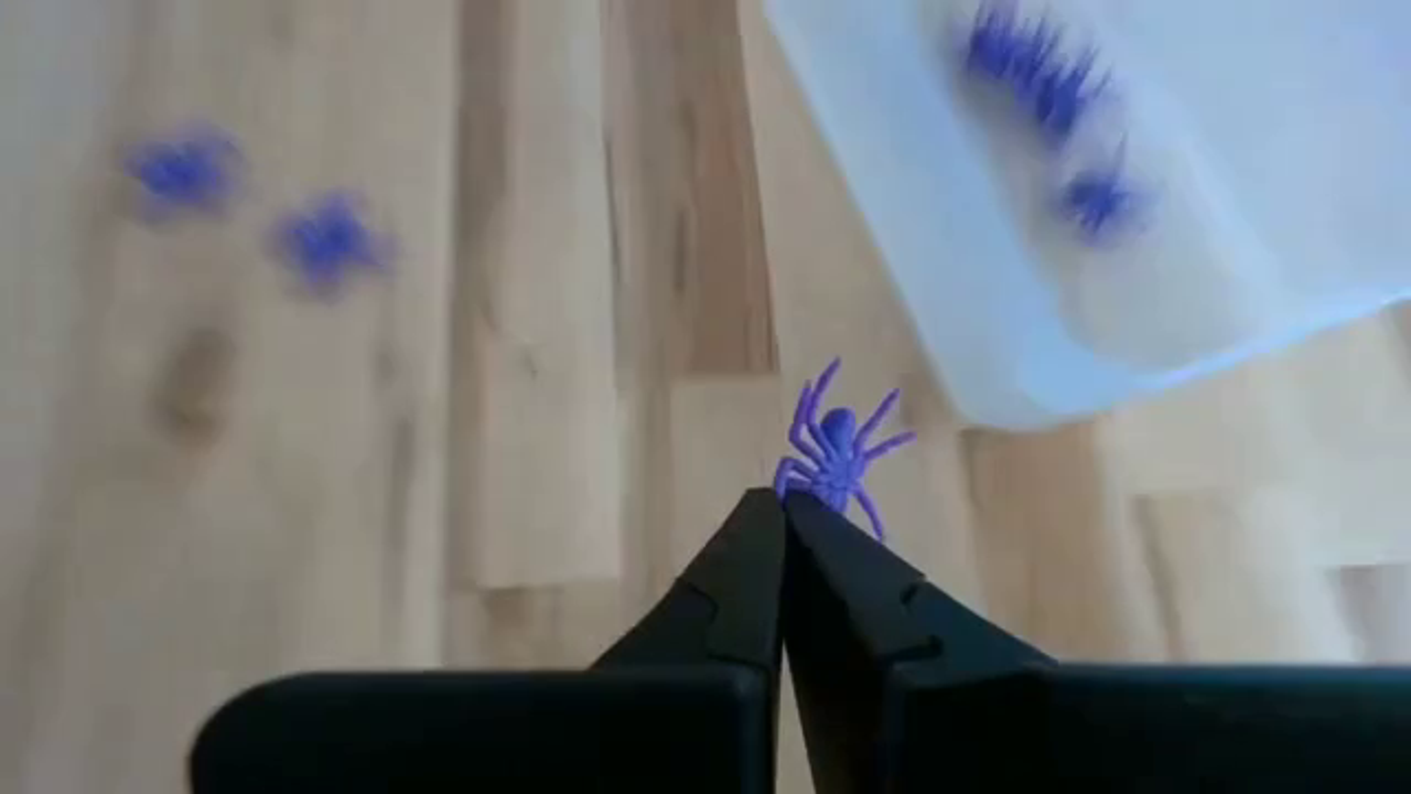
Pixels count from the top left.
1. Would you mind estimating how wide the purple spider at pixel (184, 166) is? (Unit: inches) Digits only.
1.0
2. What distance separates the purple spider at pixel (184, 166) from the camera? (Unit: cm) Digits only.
20.0
